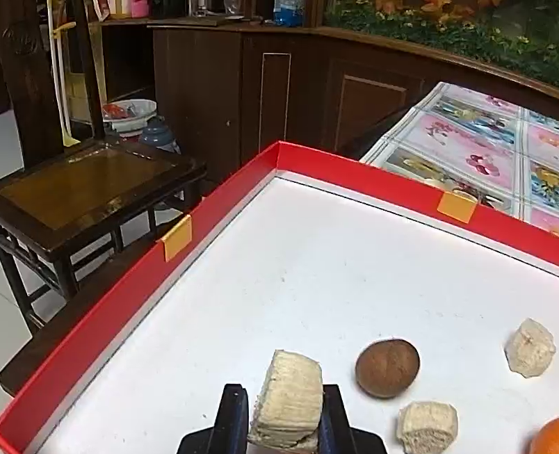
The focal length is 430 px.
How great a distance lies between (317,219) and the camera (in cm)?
27.0

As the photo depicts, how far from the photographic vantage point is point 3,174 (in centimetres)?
195.6

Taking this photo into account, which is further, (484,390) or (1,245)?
(1,245)

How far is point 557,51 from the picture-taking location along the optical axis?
3.632ft

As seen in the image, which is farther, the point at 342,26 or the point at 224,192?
the point at 342,26

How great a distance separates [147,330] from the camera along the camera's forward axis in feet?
0.57

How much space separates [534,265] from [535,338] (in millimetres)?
109

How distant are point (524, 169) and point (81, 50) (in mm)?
1056

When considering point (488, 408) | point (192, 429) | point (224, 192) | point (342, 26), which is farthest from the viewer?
point (342, 26)

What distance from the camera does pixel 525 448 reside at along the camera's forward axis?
0.14m

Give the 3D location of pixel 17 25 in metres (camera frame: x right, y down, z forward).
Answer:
(-0.599, -0.492, 0.784)

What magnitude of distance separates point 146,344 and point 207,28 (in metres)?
1.44

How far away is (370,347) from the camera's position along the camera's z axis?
157 millimetres

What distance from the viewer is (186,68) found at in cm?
151.4

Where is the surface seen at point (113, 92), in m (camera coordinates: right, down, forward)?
(-0.794, -0.673, 1.906)

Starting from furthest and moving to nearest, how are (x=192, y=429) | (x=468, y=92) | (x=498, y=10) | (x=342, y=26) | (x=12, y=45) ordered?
1. (x=342, y=26)
2. (x=498, y=10)
3. (x=12, y=45)
4. (x=468, y=92)
5. (x=192, y=429)

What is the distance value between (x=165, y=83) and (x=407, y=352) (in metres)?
1.64

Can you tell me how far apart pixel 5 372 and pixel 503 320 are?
0.57 meters

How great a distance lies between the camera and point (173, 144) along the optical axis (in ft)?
5.25

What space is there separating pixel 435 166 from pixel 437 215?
0.390 feet

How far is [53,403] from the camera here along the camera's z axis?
128 mm

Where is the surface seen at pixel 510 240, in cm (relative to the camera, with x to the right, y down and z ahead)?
(16.1, 0.5, 26.9)

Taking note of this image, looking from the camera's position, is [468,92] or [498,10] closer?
[468,92]
